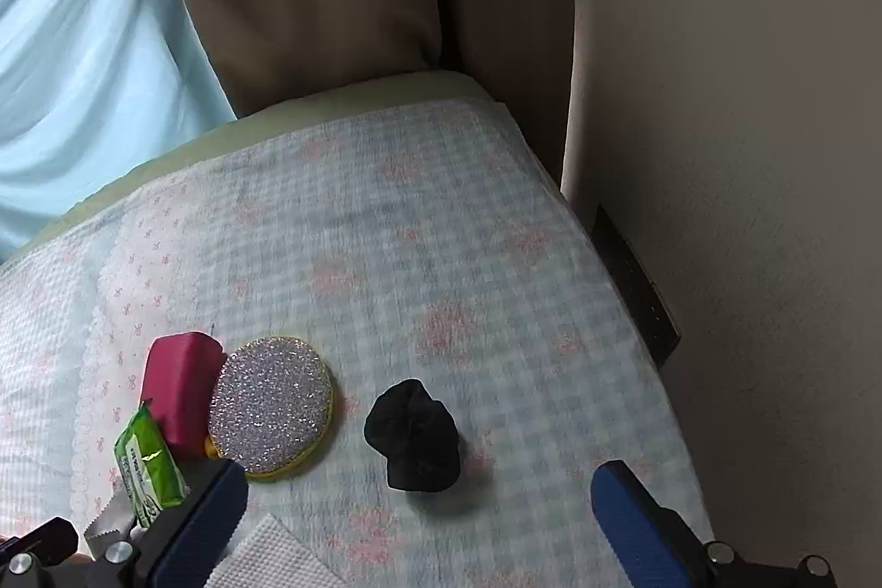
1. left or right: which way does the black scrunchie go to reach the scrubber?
Left
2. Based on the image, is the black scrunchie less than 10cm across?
Yep
